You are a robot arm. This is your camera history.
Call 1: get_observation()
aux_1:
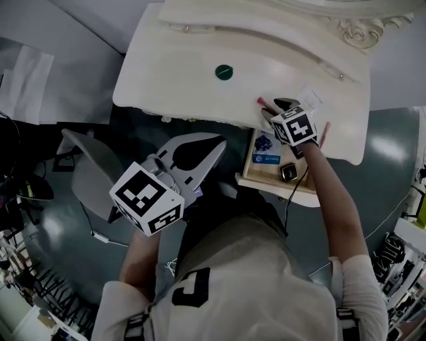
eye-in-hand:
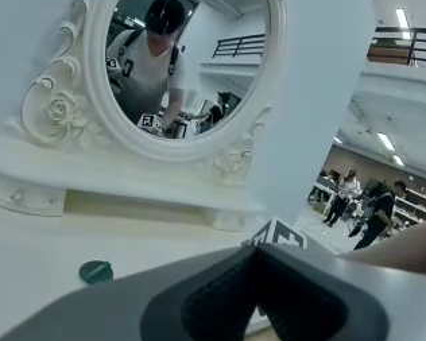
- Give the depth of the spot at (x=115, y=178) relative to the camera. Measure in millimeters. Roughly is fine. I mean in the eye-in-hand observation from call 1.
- 459 mm
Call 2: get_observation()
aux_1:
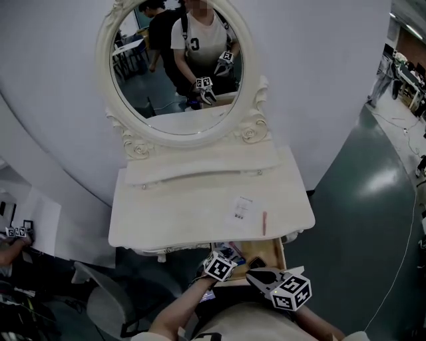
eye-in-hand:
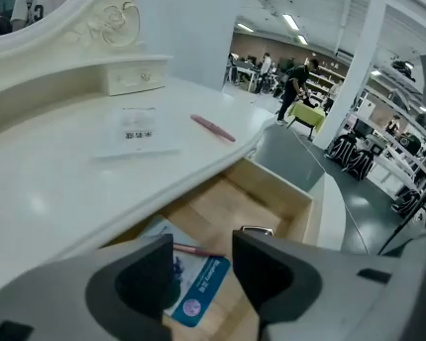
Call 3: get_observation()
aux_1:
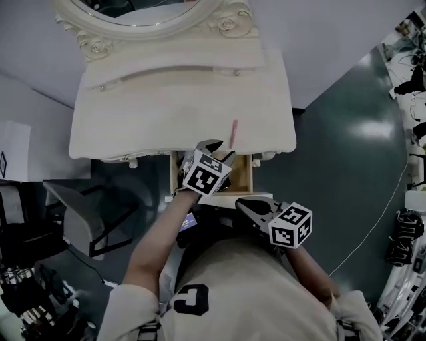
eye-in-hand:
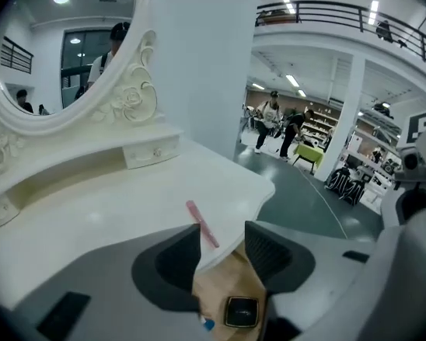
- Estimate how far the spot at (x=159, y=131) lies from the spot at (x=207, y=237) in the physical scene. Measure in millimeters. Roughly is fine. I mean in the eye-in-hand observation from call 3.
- 323 mm
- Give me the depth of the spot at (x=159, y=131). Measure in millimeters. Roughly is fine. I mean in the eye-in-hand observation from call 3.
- 338 mm
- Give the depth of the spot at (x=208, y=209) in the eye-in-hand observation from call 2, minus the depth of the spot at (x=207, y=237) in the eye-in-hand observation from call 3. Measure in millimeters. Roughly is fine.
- 117 mm
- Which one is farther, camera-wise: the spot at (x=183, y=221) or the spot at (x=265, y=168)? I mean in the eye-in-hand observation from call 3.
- the spot at (x=265, y=168)
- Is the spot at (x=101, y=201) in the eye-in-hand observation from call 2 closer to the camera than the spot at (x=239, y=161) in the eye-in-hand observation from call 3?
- yes
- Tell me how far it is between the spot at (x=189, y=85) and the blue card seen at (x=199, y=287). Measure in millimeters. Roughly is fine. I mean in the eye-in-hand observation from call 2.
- 519 mm
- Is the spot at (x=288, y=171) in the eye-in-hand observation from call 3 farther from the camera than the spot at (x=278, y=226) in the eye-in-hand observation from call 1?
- yes
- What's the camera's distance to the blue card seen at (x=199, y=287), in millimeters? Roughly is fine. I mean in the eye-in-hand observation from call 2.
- 188 mm
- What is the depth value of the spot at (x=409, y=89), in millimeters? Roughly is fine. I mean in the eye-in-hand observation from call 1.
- 1774 mm
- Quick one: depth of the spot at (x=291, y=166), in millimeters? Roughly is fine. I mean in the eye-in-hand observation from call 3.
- 2250 mm
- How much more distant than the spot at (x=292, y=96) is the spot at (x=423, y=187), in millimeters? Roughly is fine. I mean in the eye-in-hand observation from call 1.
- 2959 mm
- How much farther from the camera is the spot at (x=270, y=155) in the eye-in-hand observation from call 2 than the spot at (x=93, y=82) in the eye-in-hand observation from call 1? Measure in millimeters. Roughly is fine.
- 1283 mm
